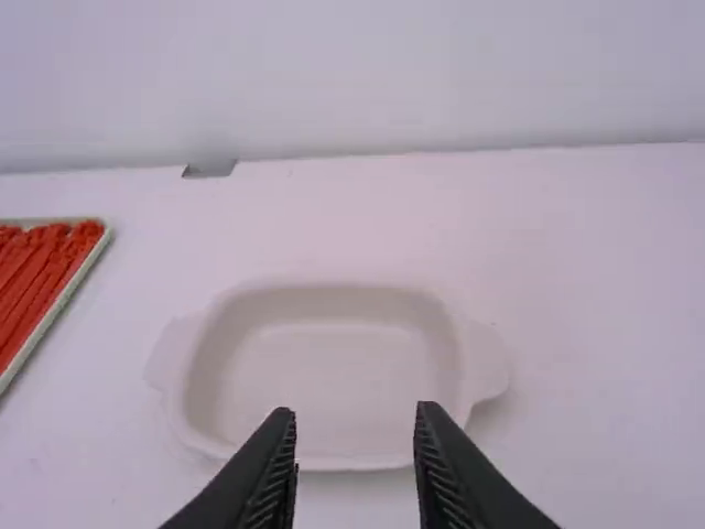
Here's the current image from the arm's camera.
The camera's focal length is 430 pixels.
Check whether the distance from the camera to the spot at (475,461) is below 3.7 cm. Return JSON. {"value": false}
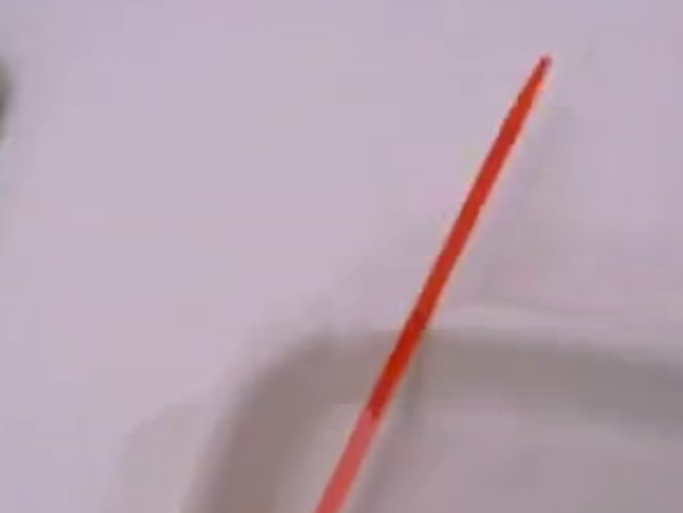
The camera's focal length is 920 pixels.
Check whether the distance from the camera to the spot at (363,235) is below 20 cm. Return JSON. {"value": false}
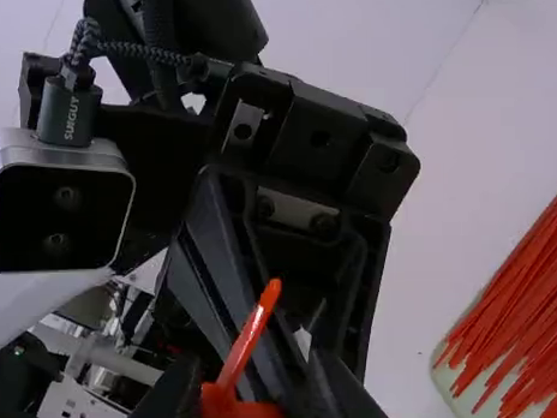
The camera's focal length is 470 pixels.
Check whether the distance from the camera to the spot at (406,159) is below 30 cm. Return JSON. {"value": true}
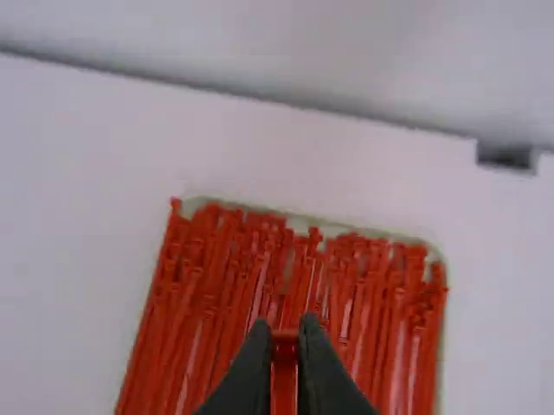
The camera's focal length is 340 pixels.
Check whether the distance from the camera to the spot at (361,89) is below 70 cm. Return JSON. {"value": true}
